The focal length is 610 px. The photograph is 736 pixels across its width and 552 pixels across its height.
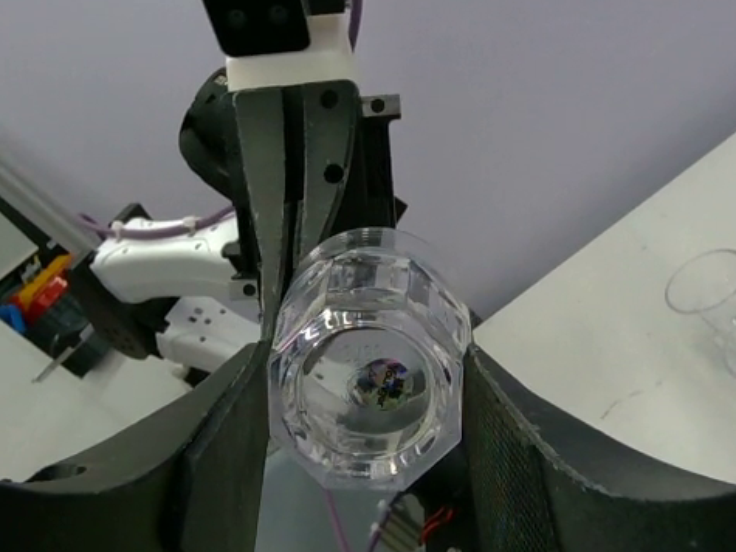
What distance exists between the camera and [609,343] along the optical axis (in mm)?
593

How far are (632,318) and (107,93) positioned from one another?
63.9 cm

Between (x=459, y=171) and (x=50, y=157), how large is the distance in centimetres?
51.4

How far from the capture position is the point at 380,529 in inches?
25.07

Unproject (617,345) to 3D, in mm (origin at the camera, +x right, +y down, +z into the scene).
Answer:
(239, 66, 584)

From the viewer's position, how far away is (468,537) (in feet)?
1.754

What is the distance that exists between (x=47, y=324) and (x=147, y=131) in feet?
7.796

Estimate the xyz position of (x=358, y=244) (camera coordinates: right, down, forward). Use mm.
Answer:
(-3, -9, 166)

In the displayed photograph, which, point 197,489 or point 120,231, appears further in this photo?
point 120,231

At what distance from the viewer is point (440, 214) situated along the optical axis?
78.0 centimetres

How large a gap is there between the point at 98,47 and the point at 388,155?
1.875 feet

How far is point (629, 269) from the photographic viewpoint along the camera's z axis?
0.649 metres

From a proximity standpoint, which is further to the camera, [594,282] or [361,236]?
[594,282]

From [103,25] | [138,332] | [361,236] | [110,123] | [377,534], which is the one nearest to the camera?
[361,236]

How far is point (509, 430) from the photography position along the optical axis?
9.2 centimetres

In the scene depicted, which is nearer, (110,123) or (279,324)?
(279,324)

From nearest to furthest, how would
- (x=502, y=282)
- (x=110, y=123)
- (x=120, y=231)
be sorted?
(x=120, y=231) → (x=110, y=123) → (x=502, y=282)

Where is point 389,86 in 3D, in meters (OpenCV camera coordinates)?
(0.025, -0.222, 0.708)

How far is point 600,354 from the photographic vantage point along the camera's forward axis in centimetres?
59.2

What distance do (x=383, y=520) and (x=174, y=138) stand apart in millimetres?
504

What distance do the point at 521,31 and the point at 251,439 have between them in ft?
2.180

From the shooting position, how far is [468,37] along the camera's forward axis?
0.679 m

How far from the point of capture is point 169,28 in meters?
0.685
